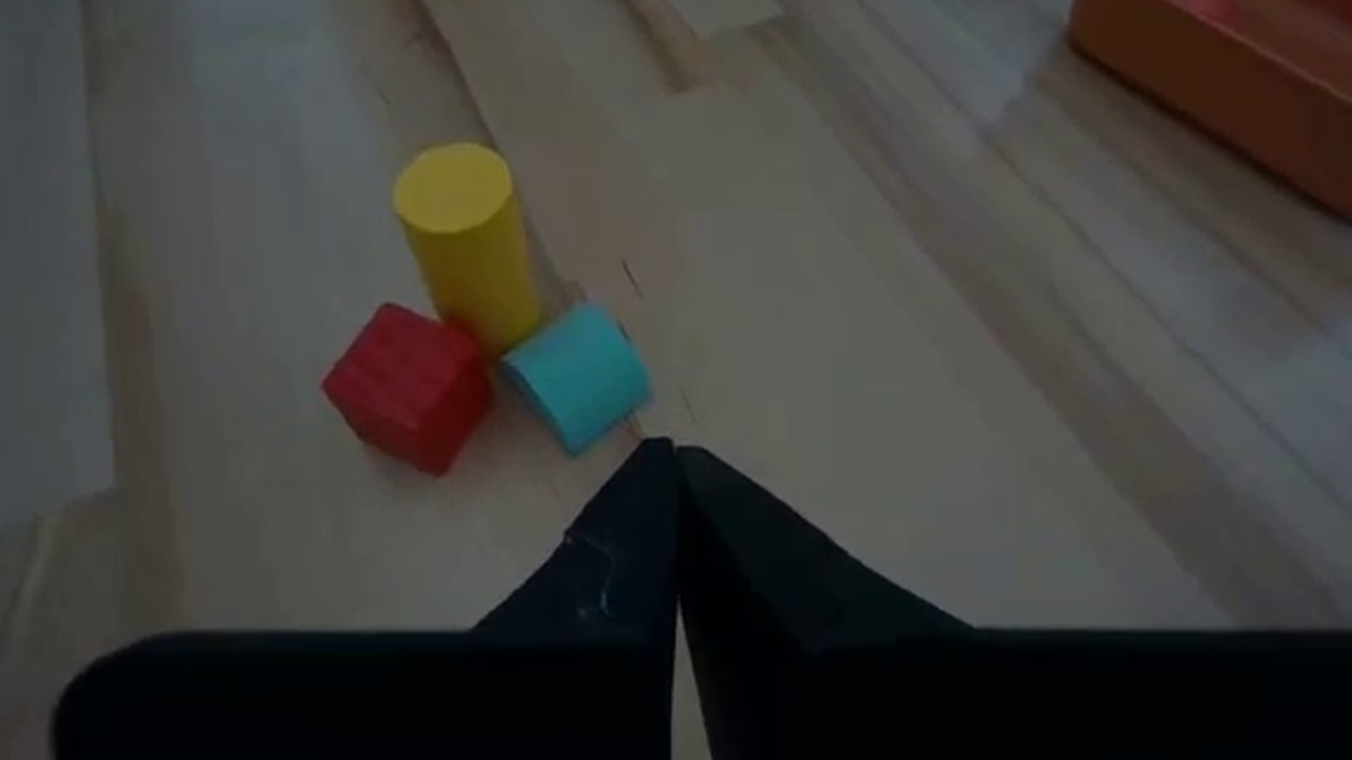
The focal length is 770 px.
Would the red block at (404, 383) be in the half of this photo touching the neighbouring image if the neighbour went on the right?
No.
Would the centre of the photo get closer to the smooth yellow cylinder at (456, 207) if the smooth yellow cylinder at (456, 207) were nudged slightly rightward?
Yes.
